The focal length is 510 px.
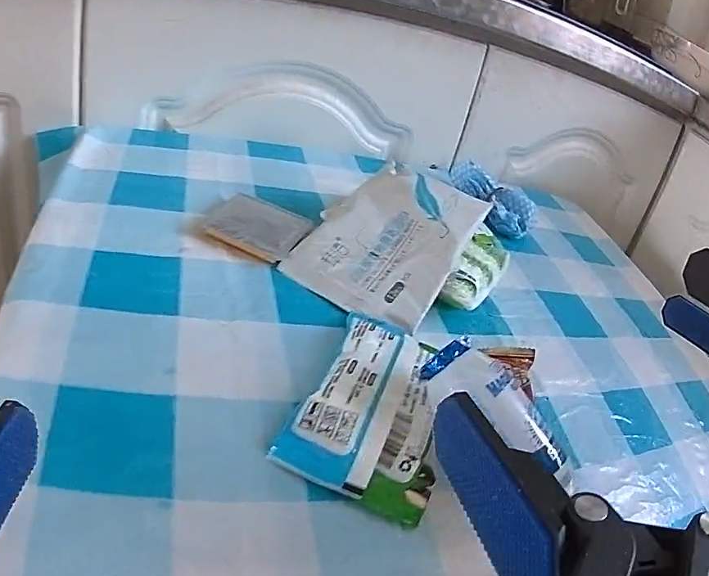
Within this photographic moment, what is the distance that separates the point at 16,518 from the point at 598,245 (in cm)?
59.3

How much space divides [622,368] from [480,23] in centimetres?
34.4

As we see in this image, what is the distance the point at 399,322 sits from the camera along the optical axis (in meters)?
0.308

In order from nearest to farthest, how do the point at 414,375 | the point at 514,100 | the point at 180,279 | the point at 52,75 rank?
the point at 414,375
the point at 180,279
the point at 52,75
the point at 514,100

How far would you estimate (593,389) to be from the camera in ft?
1.076

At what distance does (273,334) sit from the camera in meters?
0.277

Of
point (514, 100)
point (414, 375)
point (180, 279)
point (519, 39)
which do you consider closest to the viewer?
point (414, 375)

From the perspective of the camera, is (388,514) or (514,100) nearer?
(388,514)

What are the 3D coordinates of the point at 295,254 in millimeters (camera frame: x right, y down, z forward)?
(-39, -22, 326)

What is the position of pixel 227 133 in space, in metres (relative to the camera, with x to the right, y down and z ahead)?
(-0.124, -0.155, 0.473)

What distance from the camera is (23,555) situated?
0.137m

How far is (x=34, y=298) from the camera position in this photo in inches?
9.28

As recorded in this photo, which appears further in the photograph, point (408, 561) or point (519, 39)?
point (519, 39)

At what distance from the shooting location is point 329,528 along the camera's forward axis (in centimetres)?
19.6

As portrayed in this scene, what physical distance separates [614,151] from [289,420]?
633 mm

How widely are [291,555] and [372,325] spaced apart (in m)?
0.149

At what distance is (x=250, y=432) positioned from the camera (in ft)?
0.726

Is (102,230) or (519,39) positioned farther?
(519,39)

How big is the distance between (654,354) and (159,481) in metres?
0.412

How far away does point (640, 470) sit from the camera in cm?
27.9

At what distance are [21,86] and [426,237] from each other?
1.290ft

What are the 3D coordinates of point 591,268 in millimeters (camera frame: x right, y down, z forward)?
(252, -17, 486)

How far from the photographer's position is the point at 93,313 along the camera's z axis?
243 millimetres
